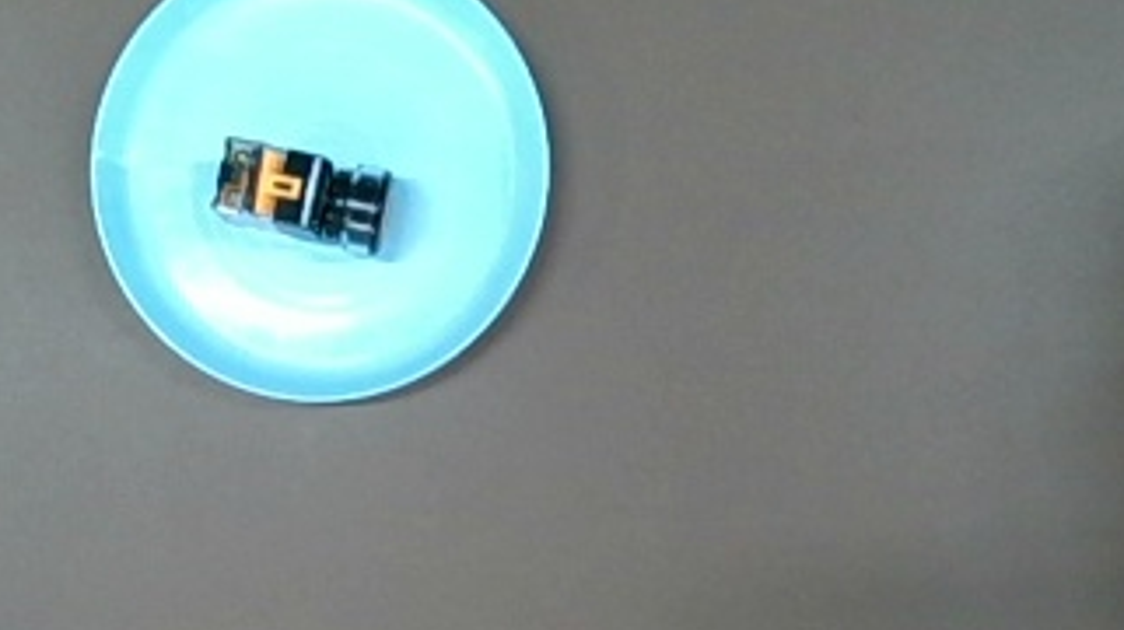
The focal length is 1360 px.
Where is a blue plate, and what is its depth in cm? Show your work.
Pixel: (348, 50)
Opposite edges: (92, 169), (547, 169)
Span in the image = 547 - 92 = 455 px
Actual span ≈ 18.6 cm
Depth = focal length * actual span / span in the image = 1360 * 18.6 / 455 = 55.6 cm
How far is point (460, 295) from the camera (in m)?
0.556
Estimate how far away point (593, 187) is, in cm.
55.8
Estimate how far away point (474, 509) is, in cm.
56.6
